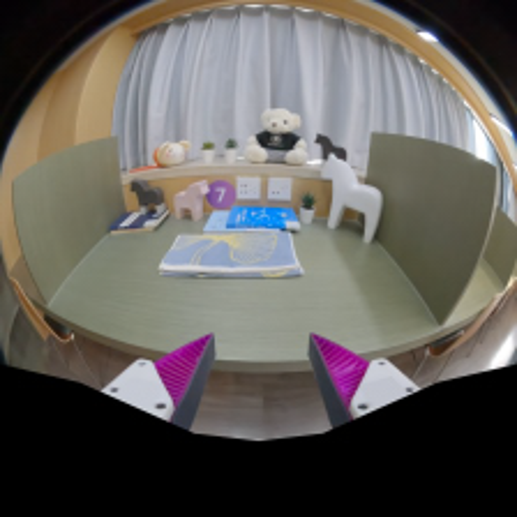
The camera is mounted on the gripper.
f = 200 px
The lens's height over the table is 29.6 centimetres.
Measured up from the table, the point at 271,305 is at 0.0 centimetres.
